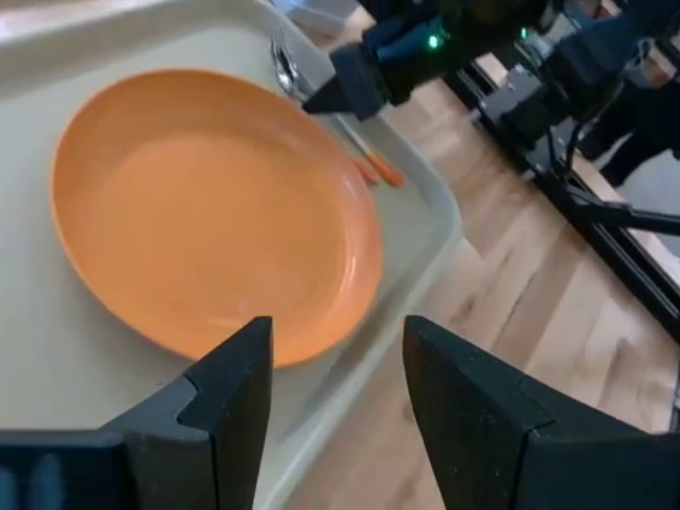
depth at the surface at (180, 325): 29.4 cm.
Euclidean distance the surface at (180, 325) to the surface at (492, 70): 62.5 cm.
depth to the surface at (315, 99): 42.8 cm.
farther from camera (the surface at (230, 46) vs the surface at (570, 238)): The surface at (570, 238).
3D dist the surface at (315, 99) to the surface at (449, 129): 23.4 cm.
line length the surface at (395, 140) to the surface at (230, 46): 19.4 cm.
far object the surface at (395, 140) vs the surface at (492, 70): The surface at (492, 70).
